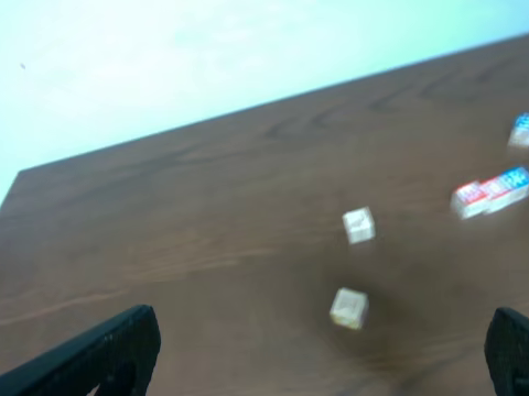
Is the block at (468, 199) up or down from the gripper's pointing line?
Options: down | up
down
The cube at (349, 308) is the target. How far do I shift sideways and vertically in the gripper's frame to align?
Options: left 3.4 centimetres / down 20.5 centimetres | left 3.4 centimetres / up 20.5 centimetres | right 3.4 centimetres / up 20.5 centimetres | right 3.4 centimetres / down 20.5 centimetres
right 3.4 centimetres / down 20.5 centimetres
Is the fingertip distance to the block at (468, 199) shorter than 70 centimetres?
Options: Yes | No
Yes
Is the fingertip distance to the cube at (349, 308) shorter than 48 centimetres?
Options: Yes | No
Yes
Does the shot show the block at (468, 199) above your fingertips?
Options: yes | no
yes
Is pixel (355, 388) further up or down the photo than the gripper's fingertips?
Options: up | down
down
